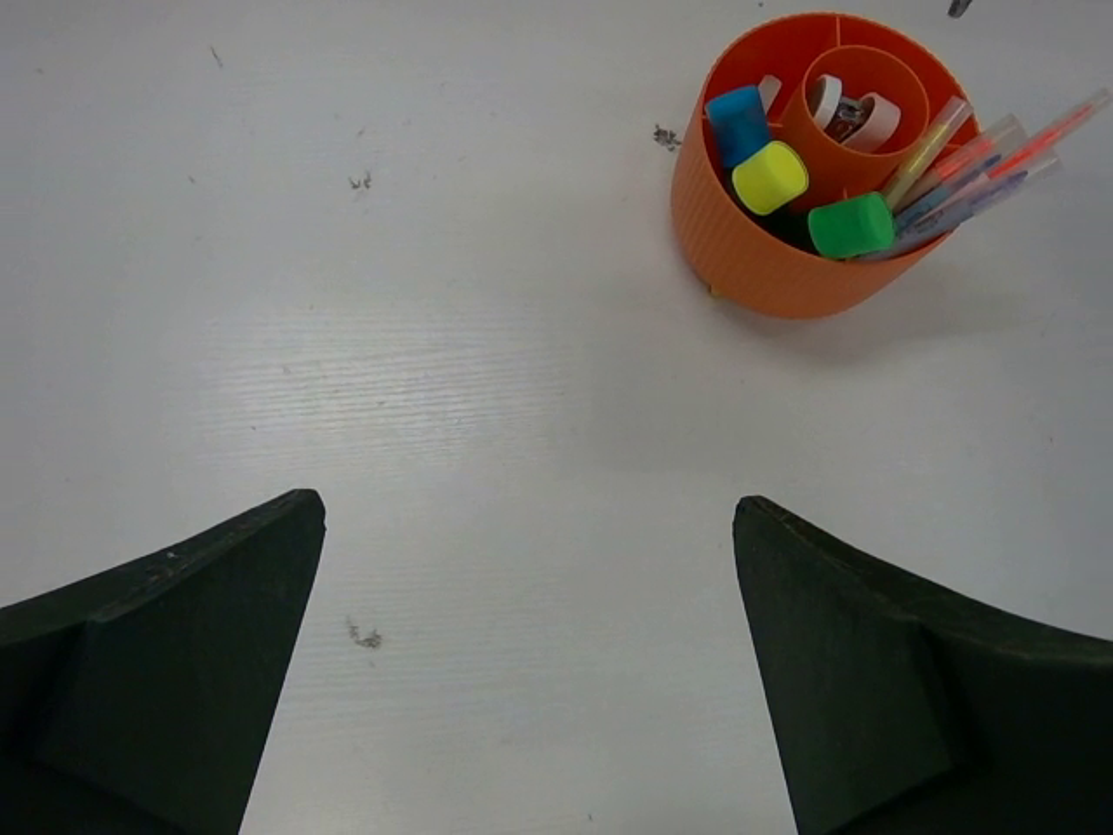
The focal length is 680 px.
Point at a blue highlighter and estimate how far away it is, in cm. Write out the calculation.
Location: (736, 113)
Endpoints: (714, 135), (766, 119)
Apparent size = √((766 − 714)² + (135 − 119)²) = 54 px
Physical size ≈ 2.5 cm
Distance = focal length × physical size / apparent size = 680 × 2.5 / 54 = 31.5 cm
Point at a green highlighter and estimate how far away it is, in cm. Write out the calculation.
Location: (853, 227)
Endpoints: (845, 201), (859, 255)
Apparent size = √((859 − 845)² + (255 − 201)²) = 56 px
Physical size ≈ 2.5 cm
Distance = focal length × physical size / apparent size = 680 × 2.5 / 56 = 30.4 cm
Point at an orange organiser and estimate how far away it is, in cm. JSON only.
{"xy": [748, 265], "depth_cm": 35.4}
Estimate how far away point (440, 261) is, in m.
0.412
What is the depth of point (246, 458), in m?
0.377
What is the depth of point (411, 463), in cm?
38.1
